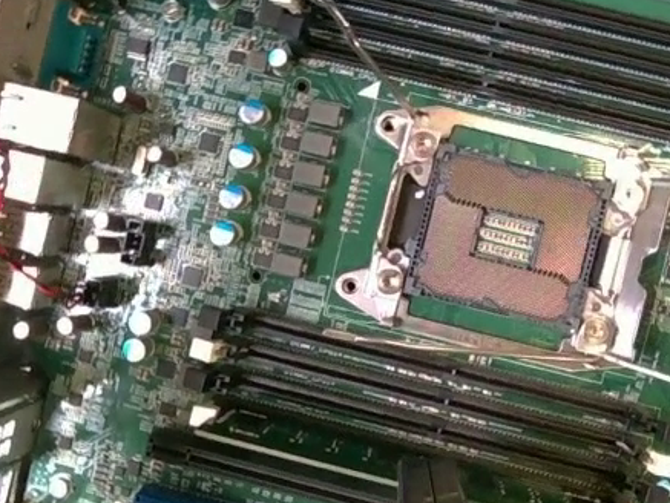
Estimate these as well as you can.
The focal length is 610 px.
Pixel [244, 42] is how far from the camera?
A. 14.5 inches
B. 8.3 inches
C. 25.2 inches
B. 8.3 inches
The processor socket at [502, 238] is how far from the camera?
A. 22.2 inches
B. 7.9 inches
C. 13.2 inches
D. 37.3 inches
B. 7.9 inches
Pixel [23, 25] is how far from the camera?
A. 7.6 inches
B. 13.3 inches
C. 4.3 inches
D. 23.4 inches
A. 7.6 inches
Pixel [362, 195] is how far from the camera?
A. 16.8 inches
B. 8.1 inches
B. 8.1 inches
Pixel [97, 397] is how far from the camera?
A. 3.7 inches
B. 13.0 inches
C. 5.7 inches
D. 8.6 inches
D. 8.6 inches
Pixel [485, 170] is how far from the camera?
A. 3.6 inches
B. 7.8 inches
B. 7.8 inches
